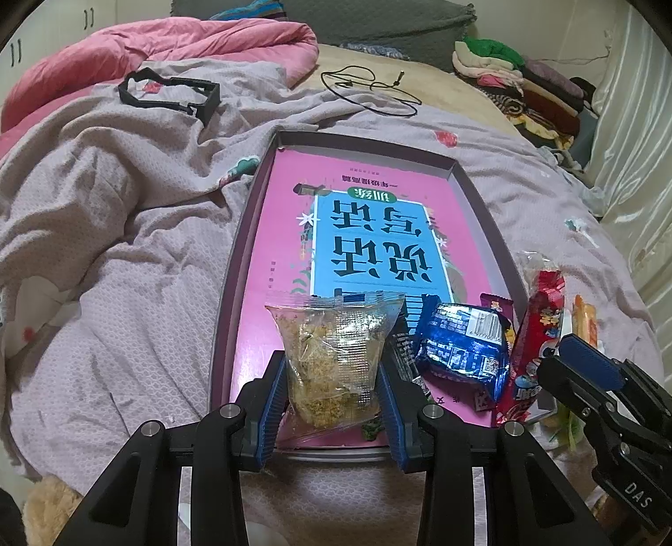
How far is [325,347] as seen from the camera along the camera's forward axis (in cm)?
10.6

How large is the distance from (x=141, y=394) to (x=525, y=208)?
1.607ft

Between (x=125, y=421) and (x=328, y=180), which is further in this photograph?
(x=328, y=180)

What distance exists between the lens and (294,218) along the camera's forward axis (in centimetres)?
23.4

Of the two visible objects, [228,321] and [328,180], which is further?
[328,180]

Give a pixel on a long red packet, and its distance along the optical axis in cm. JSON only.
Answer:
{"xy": [535, 340], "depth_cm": 12.1}

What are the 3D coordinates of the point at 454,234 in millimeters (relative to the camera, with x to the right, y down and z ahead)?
(120, -40, 257)

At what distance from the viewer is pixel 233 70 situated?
13.59 inches

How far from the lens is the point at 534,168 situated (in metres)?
0.456

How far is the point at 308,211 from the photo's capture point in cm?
24.2

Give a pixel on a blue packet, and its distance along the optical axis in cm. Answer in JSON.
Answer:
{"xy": [464, 344], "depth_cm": 15.2}

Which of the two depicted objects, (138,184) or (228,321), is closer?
(228,321)

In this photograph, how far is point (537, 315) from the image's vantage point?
12.0cm

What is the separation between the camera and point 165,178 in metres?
0.208

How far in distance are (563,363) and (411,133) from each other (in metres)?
0.413

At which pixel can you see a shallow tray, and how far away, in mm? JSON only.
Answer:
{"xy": [362, 147], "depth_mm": 301}

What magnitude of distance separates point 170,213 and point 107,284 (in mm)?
85

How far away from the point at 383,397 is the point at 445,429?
0.033 meters

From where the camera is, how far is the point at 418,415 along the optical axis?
74 mm

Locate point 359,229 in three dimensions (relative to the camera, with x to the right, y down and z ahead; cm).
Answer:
(2.1, -3.8, 23.7)
